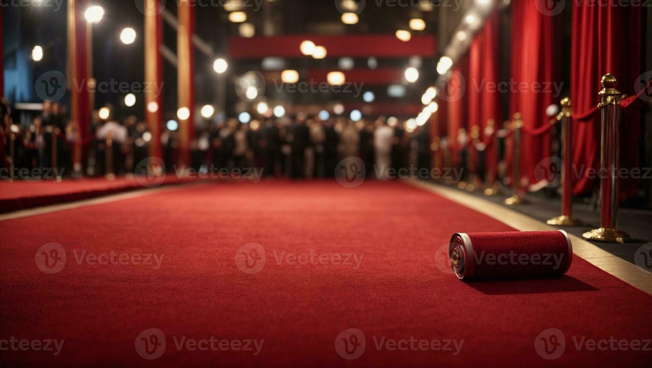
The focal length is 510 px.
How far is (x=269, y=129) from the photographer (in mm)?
11570

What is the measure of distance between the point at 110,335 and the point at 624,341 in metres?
1.43

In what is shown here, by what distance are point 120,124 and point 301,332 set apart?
10.4 meters

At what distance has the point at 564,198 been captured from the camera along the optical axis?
3.76 metres

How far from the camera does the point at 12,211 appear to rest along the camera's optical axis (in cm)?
446

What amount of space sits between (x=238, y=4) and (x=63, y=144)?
10662 millimetres

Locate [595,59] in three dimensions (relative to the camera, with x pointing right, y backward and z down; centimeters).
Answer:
(249, -472, -115)

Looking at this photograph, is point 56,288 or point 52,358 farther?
point 56,288

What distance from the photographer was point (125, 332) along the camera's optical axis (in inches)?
57.7

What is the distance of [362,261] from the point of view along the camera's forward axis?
2.52 m

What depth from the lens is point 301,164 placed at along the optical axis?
39.2 feet

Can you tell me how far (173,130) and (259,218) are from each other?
12400mm

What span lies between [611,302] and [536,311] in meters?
0.33

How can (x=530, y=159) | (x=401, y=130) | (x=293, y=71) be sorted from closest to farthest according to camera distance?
(x=530, y=159)
(x=401, y=130)
(x=293, y=71)

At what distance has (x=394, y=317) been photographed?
63.4 inches

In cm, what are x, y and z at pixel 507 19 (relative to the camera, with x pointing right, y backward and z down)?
(324, -911, -293)

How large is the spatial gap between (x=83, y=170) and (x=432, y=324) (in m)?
9.51

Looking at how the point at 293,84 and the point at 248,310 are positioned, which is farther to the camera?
the point at 293,84

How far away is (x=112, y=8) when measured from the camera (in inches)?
430

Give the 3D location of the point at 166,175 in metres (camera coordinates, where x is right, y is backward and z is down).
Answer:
(-3.85, -12.34, -0.20)

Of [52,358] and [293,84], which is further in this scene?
[293,84]

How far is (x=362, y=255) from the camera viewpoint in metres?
2.70

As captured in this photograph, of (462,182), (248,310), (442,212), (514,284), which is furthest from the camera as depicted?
(462,182)
